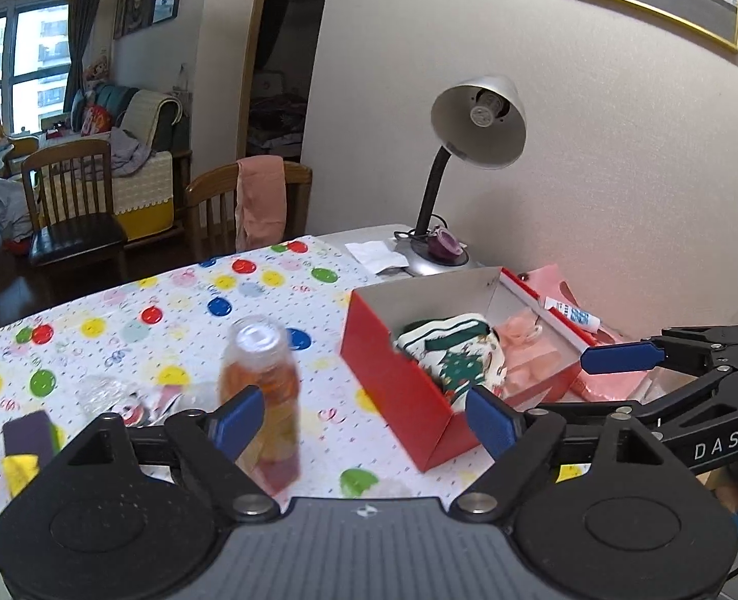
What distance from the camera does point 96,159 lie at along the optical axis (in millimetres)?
1334

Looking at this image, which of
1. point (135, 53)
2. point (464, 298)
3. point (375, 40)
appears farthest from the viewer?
point (135, 53)

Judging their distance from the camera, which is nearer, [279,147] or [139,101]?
[139,101]

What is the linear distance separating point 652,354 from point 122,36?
4.233 metres

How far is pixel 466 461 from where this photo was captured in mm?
409

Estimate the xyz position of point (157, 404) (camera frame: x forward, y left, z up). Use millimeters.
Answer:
(352, 224, -111)

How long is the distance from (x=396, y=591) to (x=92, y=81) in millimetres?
4921

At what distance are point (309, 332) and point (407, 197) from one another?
1.910 ft

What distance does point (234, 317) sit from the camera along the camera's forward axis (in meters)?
0.549

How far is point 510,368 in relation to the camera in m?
0.469

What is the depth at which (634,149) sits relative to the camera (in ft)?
1.874

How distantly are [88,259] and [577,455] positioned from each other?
163.5cm

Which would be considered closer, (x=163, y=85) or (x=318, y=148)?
(x=318, y=148)

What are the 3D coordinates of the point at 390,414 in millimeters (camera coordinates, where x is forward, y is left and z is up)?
(429, -25, -132)

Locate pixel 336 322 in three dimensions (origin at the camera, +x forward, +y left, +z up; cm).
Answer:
(58.4, 5.0, -3.4)

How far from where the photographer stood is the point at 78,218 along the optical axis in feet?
4.420

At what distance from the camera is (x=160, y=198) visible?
5.628 feet

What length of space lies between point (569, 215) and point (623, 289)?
196 millimetres

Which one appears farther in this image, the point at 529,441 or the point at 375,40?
the point at 375,40

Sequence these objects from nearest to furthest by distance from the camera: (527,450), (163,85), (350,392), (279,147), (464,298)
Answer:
(527,450) → (350,392) → (464,298) → (163,85) → (279,147)

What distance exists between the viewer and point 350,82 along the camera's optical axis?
3.234 feet

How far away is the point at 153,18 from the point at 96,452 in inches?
120.15

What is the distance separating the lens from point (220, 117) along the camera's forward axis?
1.866 m
